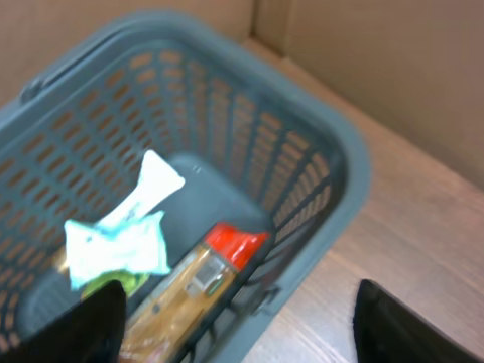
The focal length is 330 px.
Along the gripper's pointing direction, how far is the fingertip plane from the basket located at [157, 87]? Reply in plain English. The gripper's remaining advance to be level with the basket located at [157, 87] is 33.9 cm.
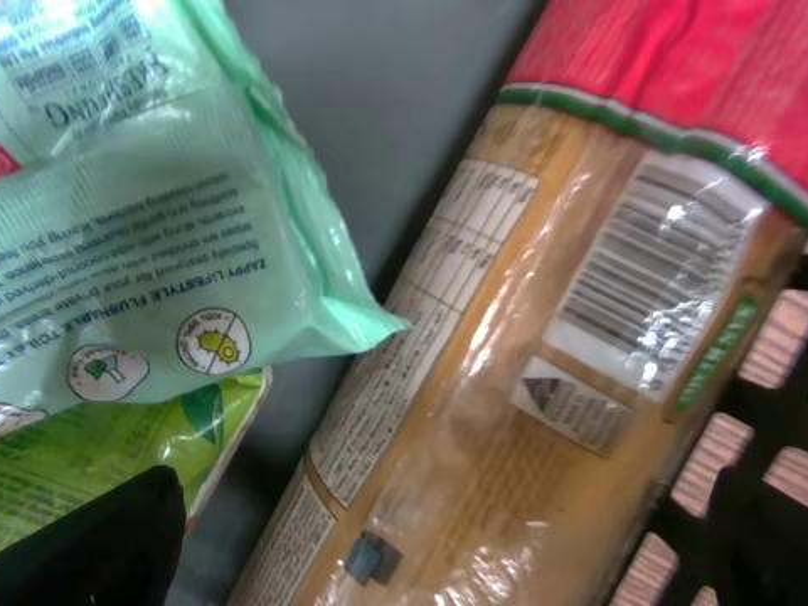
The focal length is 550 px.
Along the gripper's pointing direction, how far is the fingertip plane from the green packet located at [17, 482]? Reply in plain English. The gripper's remaining advance to be level with the green packet located at [17, 482] is 0.7 cm.
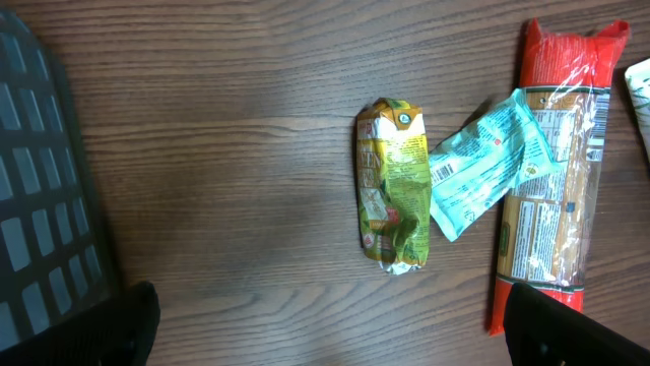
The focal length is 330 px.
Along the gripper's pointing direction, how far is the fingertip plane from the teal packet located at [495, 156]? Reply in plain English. The gripper's remaining advance to be level with the teal packet located at [495, 156] is 20.2 cm.
